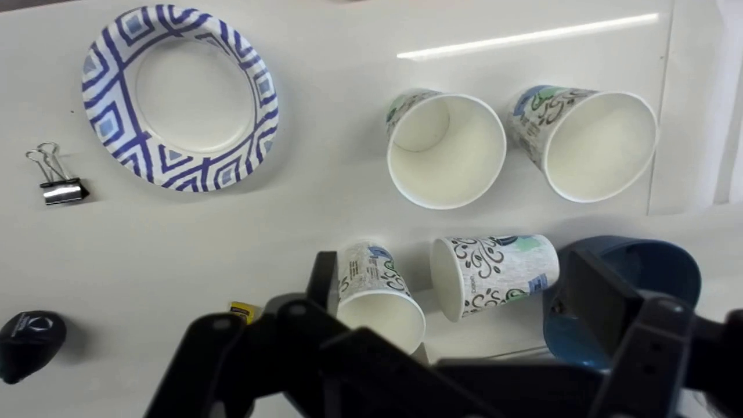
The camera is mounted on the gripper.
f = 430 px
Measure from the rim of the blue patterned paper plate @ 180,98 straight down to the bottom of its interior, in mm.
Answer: 36 mm
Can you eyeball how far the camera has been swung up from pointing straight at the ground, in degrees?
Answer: 26°
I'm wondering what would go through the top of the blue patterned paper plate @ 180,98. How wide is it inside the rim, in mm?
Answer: 138 mm
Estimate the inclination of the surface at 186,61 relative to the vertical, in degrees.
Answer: 89°
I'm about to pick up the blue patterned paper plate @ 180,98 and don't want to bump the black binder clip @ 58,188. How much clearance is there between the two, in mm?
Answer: 61 mm
